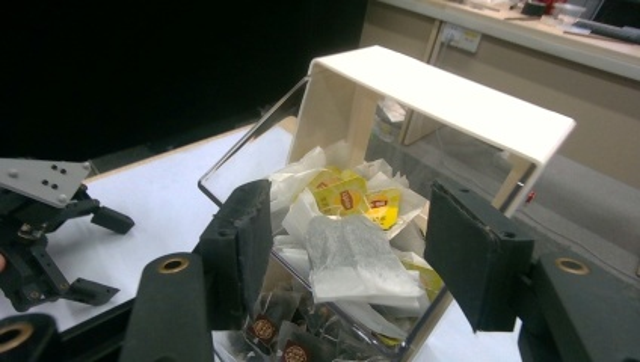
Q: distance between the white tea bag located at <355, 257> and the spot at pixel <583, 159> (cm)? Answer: I'd say 156.3 cm.
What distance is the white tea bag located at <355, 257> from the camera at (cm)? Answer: I'd say 13.7 cm.
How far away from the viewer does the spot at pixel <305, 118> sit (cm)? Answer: Around 21.9 cm.
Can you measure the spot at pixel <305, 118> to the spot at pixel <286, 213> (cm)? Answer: They're about 6.8 cm apart.
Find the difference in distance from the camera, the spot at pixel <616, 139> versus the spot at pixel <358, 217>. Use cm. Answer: Close to 103.6 cm.
